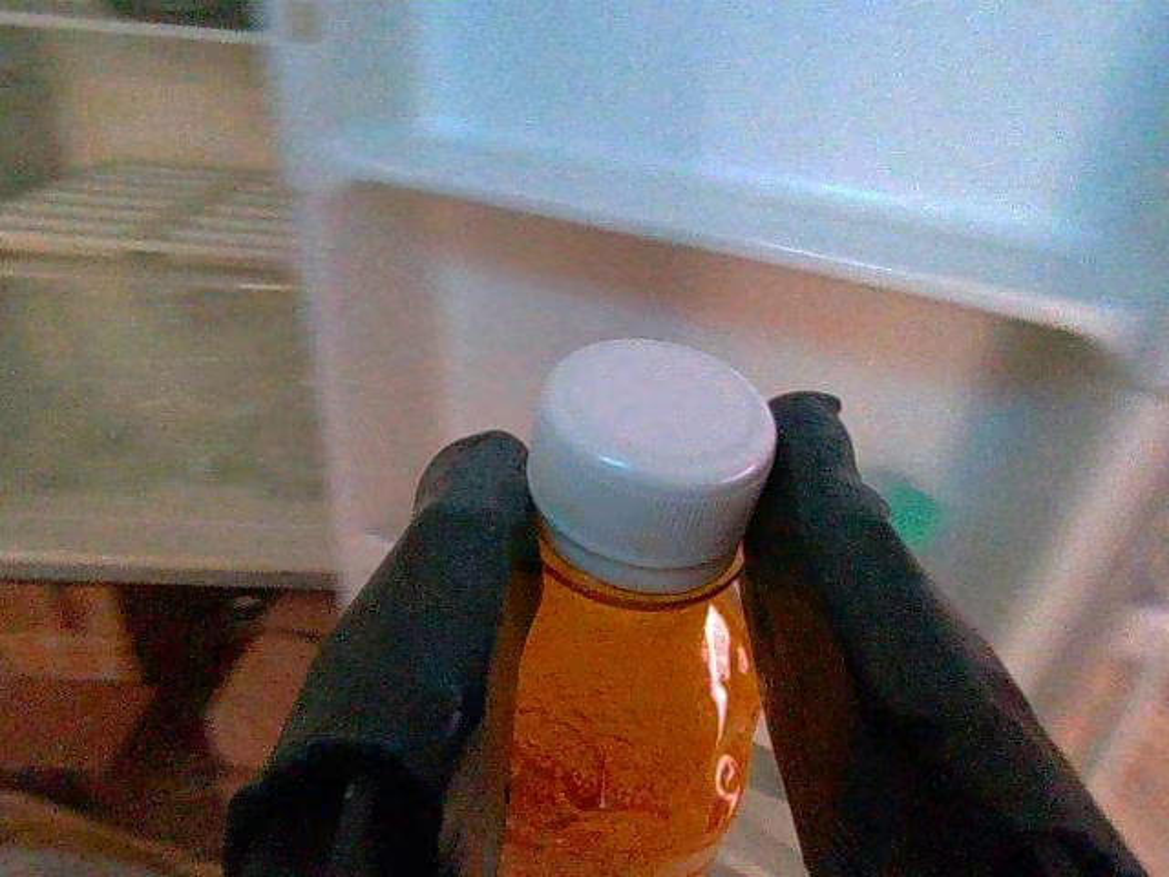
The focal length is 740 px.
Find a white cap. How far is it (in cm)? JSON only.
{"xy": [651, 446], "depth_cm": 7.8}
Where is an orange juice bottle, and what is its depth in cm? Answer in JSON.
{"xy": [631, 697], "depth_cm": 9.6}
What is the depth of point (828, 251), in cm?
23.1
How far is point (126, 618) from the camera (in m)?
0.67
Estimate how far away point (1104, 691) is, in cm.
25.1
